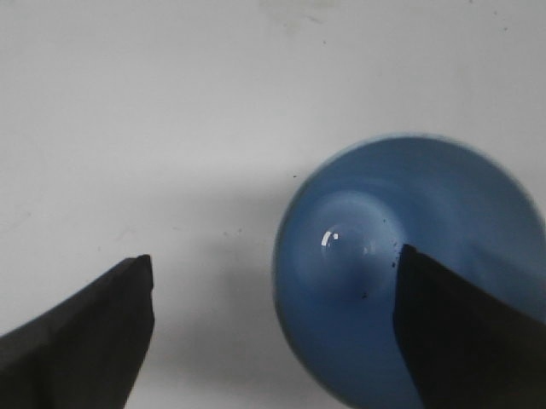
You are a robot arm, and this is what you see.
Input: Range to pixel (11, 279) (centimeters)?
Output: 18.4 cm
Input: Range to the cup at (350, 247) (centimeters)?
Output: 19.1 cm
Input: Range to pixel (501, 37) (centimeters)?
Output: 20.4 cm
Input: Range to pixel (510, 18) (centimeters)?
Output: 20.5 cm
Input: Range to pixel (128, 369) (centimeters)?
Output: 9.5 cm
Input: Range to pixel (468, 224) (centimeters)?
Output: 14.3 cm
